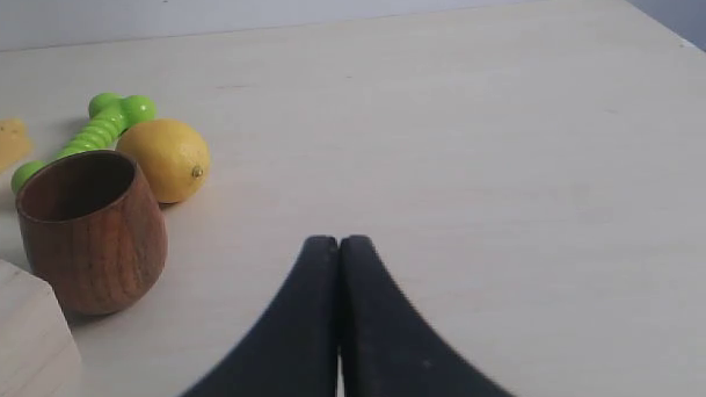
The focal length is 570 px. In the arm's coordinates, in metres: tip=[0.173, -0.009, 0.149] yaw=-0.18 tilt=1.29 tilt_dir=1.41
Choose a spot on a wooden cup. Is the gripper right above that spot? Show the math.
Wooden cup: at (88, 228)
Going straight down, the gripper lands: below the picture
Gap right in the picture ~ -0.130 m
Gap up in the picture ~ 0.123 m
Picture right, in the arm's axes = (cos(yaw), sin(yaw)) = (cos(-0.18), sin(-0.18)) = (0.984, -0.179)
Picture up, in the arm's axes = (-sin(yaw), cos(yaw)) = (0.179, 0.984)
Move = gap right * picture right + gap up * picture up = -0.130 * (0.984, -0.179) + 0.123 * (0.179, 0.984) = (-0.106, 0.144) m
Target = tip + move = (0.173, -0.009) + (-0.106, 0.144) = (0.067, 0.135) m
Distance to move = sqrt((-0.106)**2 + 0.144**2) = 0.179 m
Lined up (within 0.02 m)? 0.179 >= 0.02, so no
